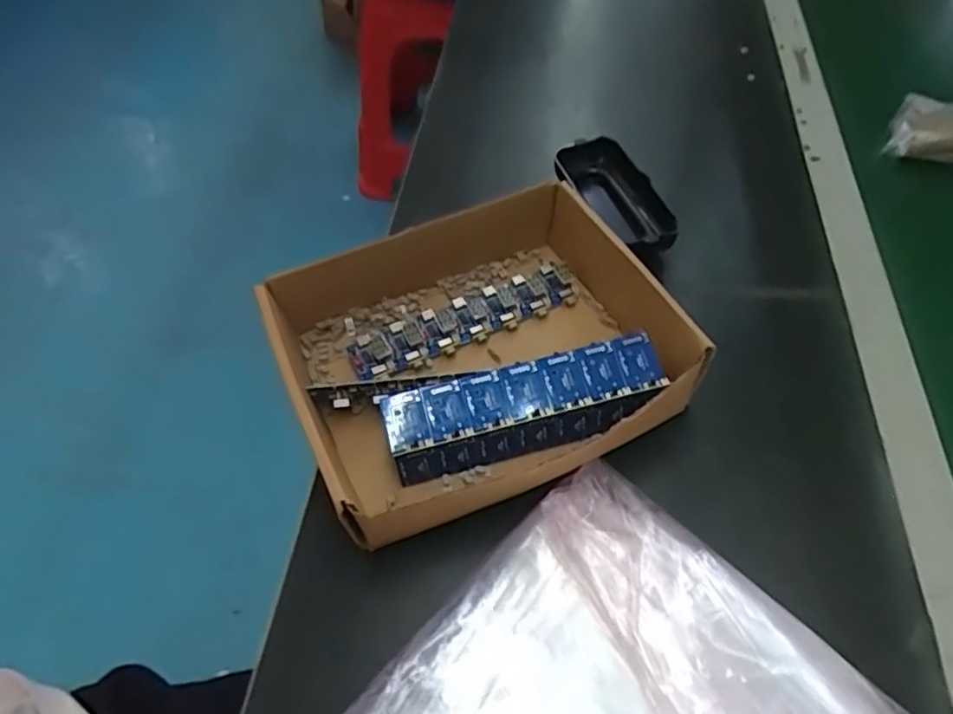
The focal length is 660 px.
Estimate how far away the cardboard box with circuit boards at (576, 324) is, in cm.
37.0
